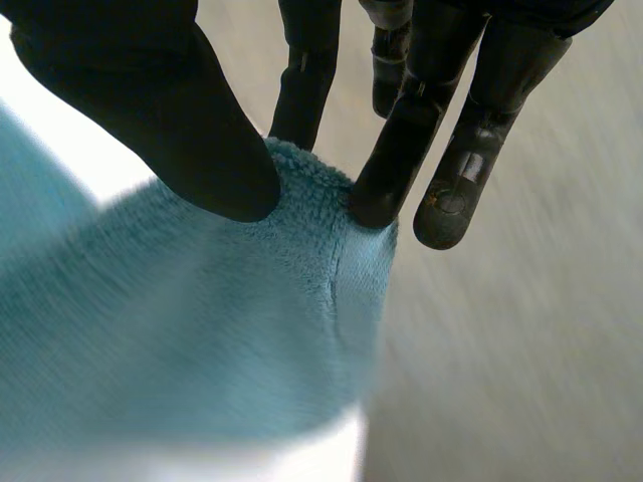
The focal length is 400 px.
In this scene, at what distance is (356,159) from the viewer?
576mm

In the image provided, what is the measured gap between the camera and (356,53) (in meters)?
0.522

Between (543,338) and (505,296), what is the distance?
9.7 centimetres

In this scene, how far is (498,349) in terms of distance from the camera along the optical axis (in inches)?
25.59

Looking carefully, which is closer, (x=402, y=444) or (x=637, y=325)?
(x=637, y=325)

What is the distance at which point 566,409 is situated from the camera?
2.188 feet

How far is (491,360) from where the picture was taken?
66.0cm

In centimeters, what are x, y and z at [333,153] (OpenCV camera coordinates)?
(2.2, -12.4, 58.0)

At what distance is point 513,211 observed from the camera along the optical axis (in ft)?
1.842

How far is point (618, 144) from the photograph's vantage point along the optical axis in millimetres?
503

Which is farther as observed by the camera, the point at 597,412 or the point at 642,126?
the point at 597,412

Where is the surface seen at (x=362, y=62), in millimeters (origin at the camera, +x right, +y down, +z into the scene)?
(59, -233, 525)

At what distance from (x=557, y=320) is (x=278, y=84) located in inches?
21.69

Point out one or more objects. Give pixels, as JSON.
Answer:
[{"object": "towel", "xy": [202, 330]}]

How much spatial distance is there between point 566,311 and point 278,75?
554 mm

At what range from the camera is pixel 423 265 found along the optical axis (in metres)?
0.620

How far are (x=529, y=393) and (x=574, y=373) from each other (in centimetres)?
7.8
